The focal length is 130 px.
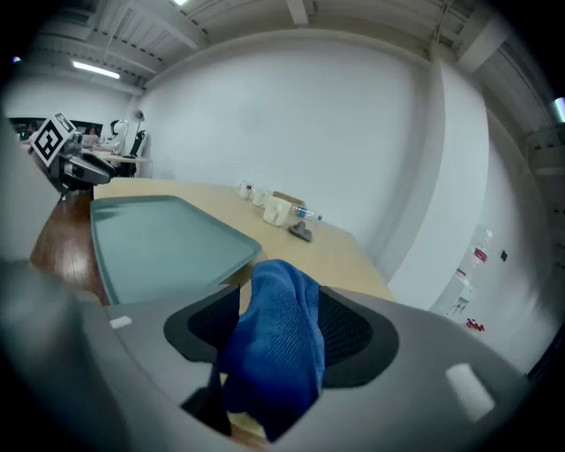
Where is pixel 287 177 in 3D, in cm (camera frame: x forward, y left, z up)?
(95.8, -4.7, 33.4)

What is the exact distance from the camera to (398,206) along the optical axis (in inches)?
27.66

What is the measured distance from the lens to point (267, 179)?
101.9 centimetres

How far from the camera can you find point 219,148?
1.119 m

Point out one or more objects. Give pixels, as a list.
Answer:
- cloth [274, 345]

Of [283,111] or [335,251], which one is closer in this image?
[335,251]

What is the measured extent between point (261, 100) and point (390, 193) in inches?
48.97

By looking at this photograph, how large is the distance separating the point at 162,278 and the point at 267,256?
0.170 m

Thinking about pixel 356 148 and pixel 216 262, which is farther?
pixel 356 148

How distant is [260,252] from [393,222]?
0.923 metres

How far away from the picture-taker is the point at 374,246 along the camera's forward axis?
793 millimetres

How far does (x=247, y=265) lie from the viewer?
20.4 centimetres

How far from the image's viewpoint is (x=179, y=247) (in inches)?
6.97

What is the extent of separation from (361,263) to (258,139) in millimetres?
1107

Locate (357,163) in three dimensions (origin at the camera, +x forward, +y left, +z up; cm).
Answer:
(76.6, -50.0, 38.4)

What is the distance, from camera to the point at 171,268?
0.448 feet

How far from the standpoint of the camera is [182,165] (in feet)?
4.390

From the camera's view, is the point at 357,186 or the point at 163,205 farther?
the point at 357,186
